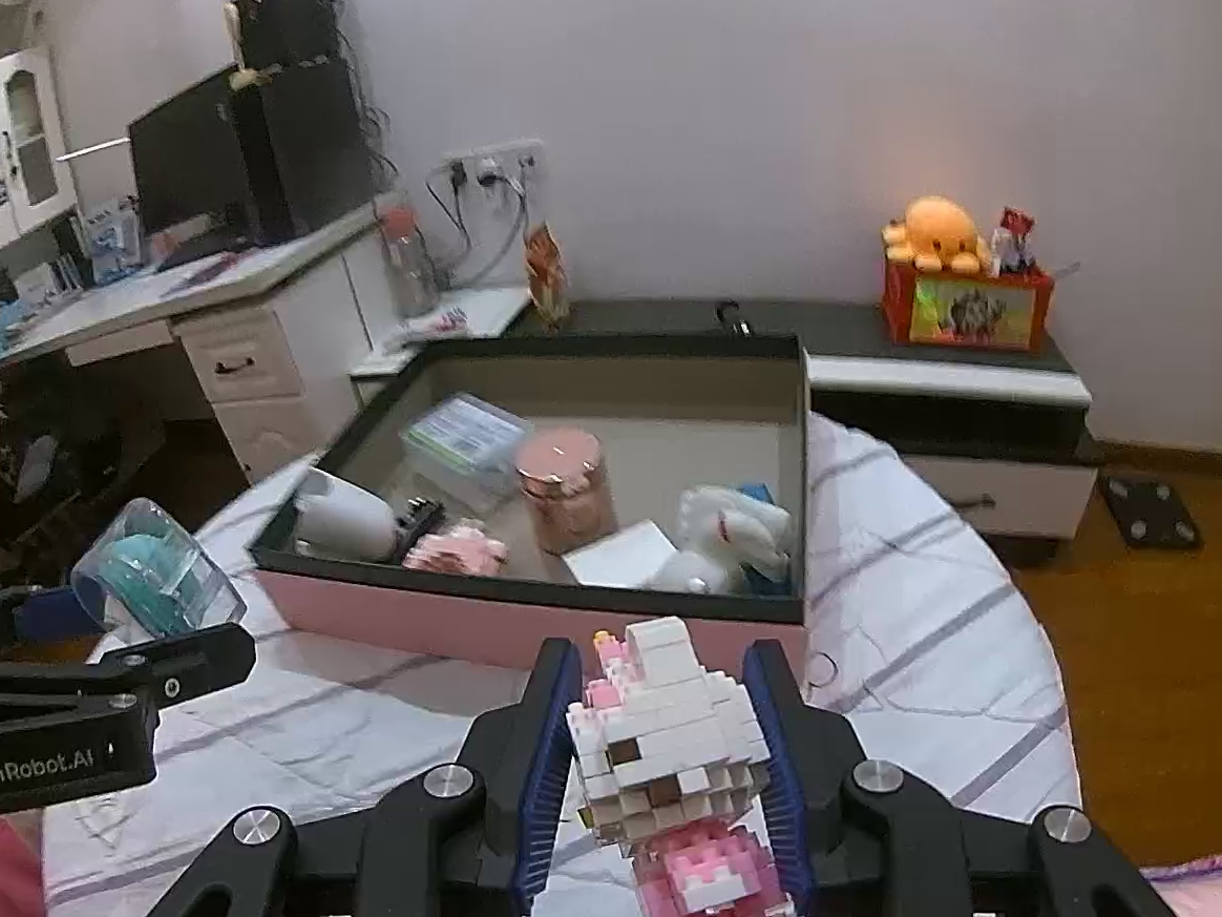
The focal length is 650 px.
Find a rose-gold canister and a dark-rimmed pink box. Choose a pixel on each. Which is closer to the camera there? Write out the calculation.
Rose-gold canister: pixel (561, 463), depth ~ 31.9 cm
Dark-rimmed pink box: pixel (682, 411), depth ~ 44.5 cm
Comparison: 31.9 < 44.5
Answer: rose-gold canister
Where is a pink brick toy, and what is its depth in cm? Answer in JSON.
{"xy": [671, 752], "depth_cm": 8.8}
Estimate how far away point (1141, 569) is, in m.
1.142
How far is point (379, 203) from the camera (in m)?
1.263
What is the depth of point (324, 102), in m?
1.048
